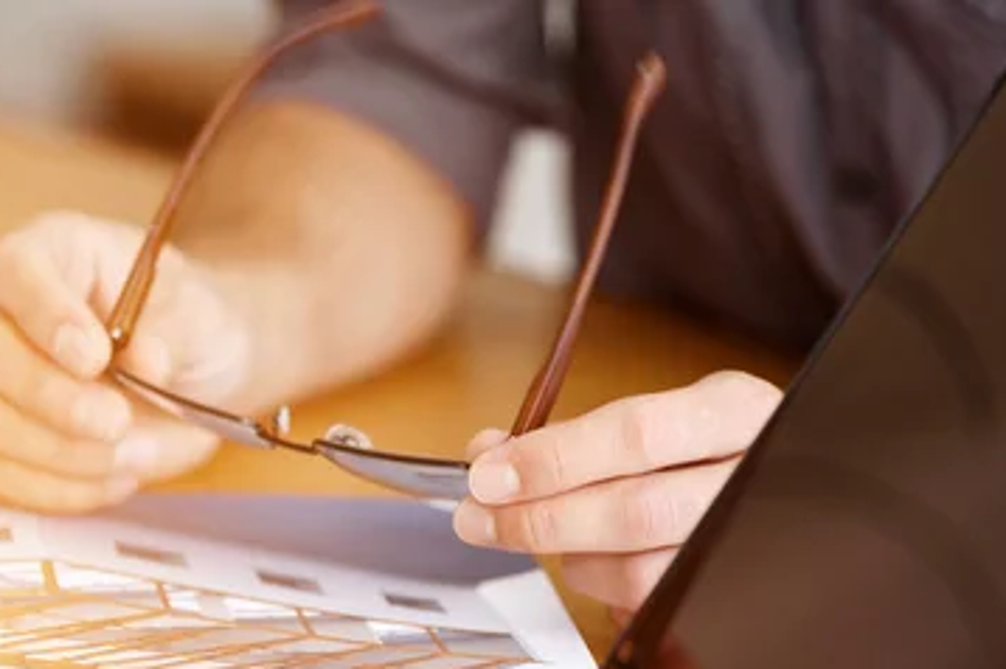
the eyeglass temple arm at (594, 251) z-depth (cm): 95.3
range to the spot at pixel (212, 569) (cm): 92.4
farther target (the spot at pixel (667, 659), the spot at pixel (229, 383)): spot at pixel (229, 383)
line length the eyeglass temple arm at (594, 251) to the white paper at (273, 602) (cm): 15.6
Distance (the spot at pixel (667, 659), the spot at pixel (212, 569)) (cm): 16.3
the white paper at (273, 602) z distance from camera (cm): 91.0
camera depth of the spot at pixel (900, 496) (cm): 80.2
